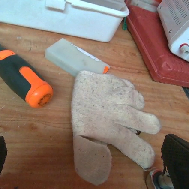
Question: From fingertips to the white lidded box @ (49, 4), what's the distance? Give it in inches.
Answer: The white lidded box @ (49, 4) is 9.6 in away.

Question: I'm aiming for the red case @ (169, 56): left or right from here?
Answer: For the red case @ (169, 56), it's right.

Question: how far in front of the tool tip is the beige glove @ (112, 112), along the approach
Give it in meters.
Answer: 0.102 m along the approach axis.

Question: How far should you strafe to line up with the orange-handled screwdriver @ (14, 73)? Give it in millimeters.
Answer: For the orange-handled screwdriver @ (14, 73): 81 mm to the left.

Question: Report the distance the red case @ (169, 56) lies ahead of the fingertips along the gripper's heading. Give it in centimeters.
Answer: Around 22.0 cm forward.

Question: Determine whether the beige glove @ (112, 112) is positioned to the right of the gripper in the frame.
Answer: Yes

